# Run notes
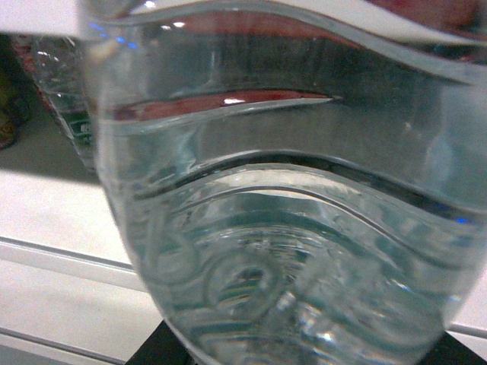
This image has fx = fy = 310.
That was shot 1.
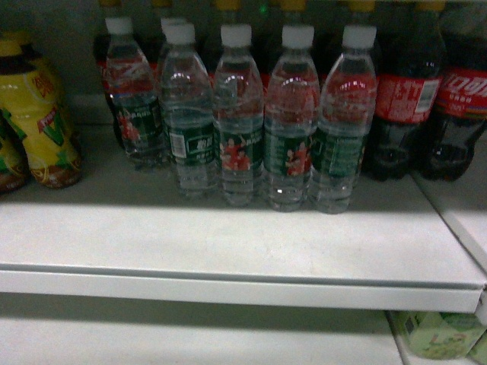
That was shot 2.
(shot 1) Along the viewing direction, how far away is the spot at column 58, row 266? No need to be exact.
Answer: It's about 37 centimeters away.
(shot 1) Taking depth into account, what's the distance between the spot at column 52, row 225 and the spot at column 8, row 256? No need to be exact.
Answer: roughly 6 centimeters
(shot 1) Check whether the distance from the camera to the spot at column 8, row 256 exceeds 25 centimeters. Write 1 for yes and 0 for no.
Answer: 1
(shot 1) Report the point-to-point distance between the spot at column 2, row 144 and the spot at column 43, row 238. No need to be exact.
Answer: ~24 centimeters
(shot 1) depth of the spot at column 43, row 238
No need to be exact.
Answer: The depth is 37 centimeters.
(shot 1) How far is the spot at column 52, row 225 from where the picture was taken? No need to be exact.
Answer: About 39 centimeters.
